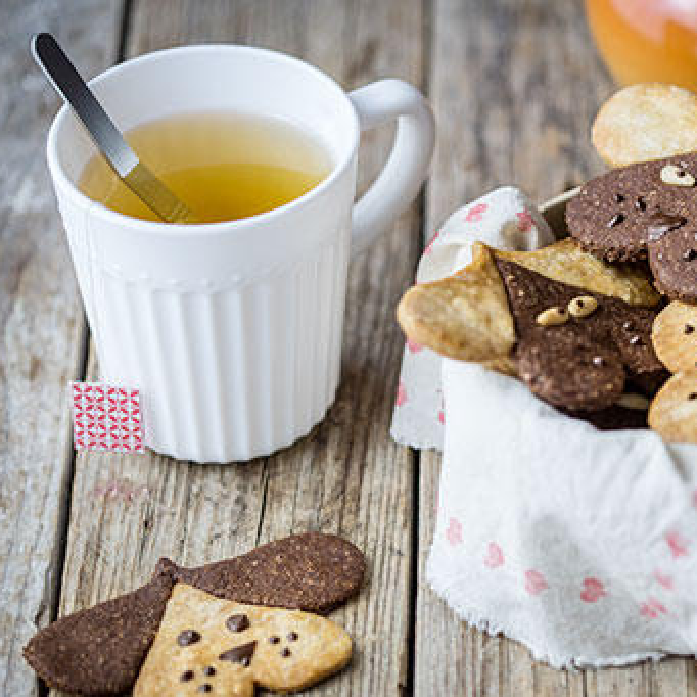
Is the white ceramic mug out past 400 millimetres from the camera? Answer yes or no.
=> yes
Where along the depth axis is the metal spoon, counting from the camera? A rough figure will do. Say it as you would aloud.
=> six hundred eighty millimetres
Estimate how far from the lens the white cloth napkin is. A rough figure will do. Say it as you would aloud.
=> six hundred thirty-two millimetres
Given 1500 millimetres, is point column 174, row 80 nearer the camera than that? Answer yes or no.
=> yes
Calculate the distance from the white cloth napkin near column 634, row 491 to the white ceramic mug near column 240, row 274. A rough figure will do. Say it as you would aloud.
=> one hundred thirty-five millimetres
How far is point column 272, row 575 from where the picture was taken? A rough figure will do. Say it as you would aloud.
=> six hundred ninety-five millimetres
